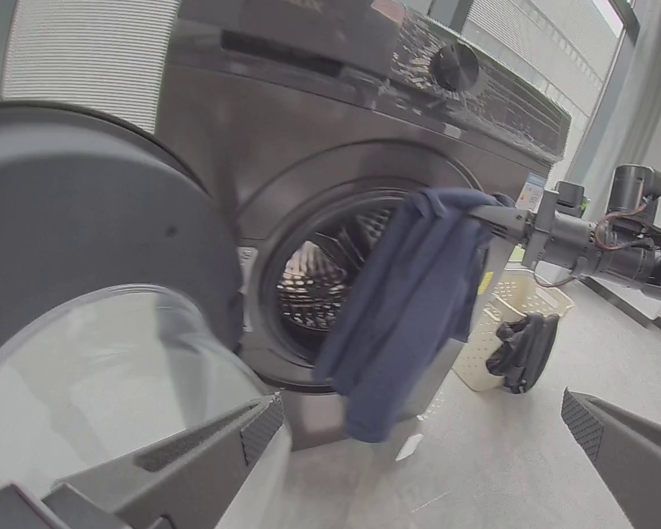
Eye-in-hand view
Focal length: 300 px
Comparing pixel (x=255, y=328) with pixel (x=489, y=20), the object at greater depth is pixel (x=489, y=20).
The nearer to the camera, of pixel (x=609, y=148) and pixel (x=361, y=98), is pixel (x=361, y=98).
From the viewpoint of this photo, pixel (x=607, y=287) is 174.6 centimeters away.
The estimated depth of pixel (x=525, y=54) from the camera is 100.3 centimeters.
